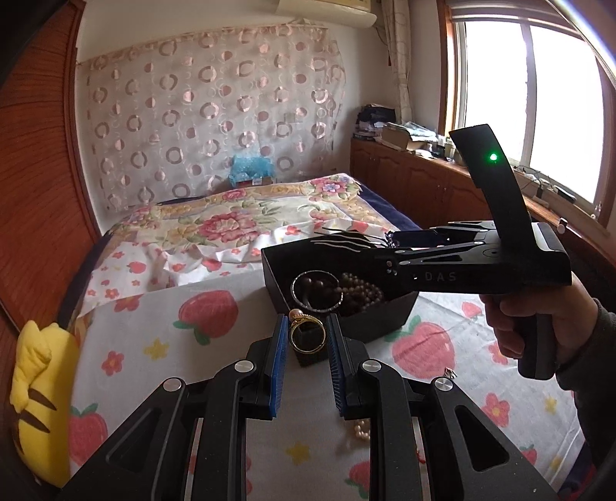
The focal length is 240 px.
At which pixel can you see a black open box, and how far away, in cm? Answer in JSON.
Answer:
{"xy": [389, 314], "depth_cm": 21.3}

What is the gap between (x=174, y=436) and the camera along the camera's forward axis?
1.73 inches

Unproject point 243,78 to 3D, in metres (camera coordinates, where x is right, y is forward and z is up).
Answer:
(-0.512, 1.419, 1.467)

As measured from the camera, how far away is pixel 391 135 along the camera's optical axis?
1593 mm

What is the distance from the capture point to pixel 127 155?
1362 millimetres

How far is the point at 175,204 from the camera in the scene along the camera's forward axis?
1184 millimetres

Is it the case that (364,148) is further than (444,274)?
Yes

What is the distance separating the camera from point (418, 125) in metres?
1.549

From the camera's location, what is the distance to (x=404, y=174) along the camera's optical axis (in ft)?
5.210

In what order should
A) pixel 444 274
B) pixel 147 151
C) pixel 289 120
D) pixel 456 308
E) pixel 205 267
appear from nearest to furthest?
1. pixel 444 274
2. pixel 456 308
3. pixel 205 267
4. pixel 147 151
5. pixel 289 120

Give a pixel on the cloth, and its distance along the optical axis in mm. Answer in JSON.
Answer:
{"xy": [185, 370], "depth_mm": 196}

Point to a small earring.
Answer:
[449,373]

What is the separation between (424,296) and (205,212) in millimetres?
1127

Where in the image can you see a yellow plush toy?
(39, 405)

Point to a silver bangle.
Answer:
[317, 293]

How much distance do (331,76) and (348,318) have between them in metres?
2.218

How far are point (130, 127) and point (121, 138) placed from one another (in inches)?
4.54

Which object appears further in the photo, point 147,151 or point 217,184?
point 217,184

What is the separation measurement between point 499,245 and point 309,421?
0.193 m

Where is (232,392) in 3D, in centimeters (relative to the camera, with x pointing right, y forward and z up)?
(-2.3, 6.3, -4.0)

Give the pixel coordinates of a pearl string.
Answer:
(362, 428)

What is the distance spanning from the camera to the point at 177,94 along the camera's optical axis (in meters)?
1.284

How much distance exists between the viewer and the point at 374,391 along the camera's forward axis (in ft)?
0.219
